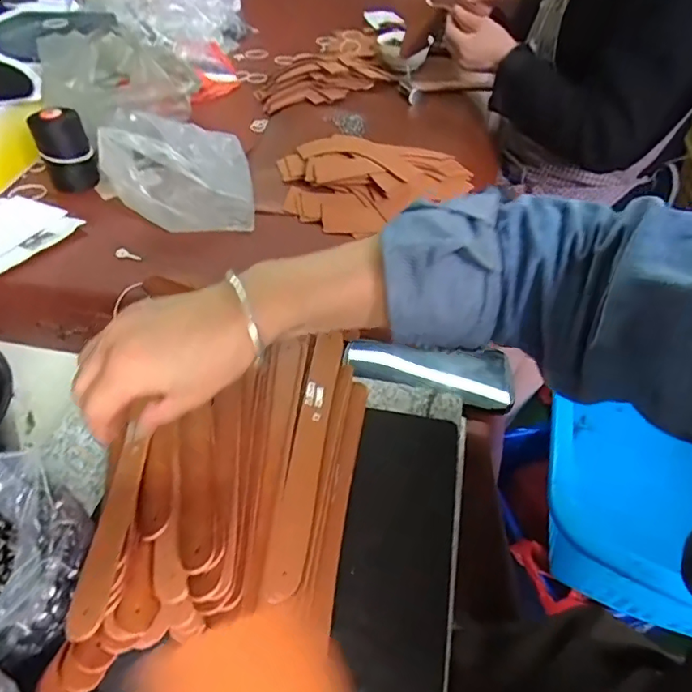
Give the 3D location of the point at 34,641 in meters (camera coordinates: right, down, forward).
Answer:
(-0.156, 0.148, 0.260)

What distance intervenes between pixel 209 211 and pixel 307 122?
29.9 cm

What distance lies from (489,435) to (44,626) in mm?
371

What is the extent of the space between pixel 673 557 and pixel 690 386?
31.8 cm

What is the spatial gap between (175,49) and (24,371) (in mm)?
921

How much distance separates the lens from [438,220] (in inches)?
11.43

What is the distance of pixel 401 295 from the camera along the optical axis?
0.939 ft

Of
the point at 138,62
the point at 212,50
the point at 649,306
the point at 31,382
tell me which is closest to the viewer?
the point at 649,306

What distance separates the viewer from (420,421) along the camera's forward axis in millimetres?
382

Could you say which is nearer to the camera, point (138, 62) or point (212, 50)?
point (138, 62)

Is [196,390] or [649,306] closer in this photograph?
[649,306]

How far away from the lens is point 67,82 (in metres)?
0.781

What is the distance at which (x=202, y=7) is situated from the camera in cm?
132.4

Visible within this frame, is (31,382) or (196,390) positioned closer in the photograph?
(196,390)

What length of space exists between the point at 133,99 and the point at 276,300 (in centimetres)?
73.2

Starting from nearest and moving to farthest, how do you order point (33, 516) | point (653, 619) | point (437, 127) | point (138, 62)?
point (33, 516) → point (653, 619) → point (138, 62) → point (437, 127)

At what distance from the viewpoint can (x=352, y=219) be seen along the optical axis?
2.296ft

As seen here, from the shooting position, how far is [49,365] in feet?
1.530

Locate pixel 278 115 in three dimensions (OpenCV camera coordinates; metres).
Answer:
(-0.126, -0.428, 0.960)

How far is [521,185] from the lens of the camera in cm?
93.3

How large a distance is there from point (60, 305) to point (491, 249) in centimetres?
53.5

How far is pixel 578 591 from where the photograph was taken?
62.1cm

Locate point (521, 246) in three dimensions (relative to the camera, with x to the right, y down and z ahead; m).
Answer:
(0.098, -0.056, 0.290)
